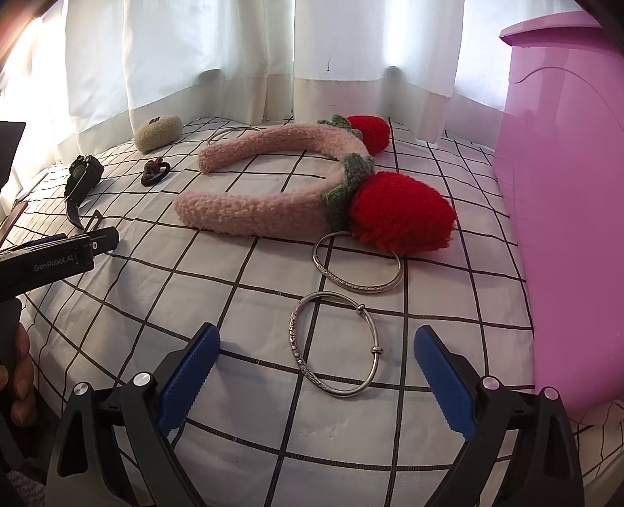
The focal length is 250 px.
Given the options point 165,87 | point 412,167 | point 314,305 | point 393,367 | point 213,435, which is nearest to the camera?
point 213,435

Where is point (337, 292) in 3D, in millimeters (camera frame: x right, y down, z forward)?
(13, 20, 130)

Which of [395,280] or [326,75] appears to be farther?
[326,75]

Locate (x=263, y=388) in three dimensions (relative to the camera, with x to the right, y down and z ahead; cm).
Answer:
(-2.1, 5.9, 9.6)

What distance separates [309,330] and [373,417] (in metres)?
0.05

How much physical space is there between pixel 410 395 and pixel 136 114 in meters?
0.46

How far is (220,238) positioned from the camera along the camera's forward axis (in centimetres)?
15.7

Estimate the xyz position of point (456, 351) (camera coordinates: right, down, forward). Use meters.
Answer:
(0.073, 0.048, 0.103)

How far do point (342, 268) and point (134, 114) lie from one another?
0.40 metres

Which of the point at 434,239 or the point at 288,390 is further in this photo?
the point at 434,239

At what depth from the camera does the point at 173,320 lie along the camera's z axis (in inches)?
4.60

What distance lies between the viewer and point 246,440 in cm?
7.9

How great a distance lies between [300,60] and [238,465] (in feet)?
1.11

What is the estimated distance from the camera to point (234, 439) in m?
0.08

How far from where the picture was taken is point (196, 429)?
0.262ft

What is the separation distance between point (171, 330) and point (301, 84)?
27.4 cm

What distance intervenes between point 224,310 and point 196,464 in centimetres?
8.0

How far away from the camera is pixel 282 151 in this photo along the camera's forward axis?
0.24 metres

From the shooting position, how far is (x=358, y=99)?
0.25 m

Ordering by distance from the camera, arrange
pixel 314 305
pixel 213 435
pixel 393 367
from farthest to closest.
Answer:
pixel 314 305 → pixel 393 367 → pixel 213 435

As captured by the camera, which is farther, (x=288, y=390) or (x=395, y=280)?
(x=395, y=280)

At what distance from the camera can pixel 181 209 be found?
0.504ft

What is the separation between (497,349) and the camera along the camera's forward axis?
3.93 inches
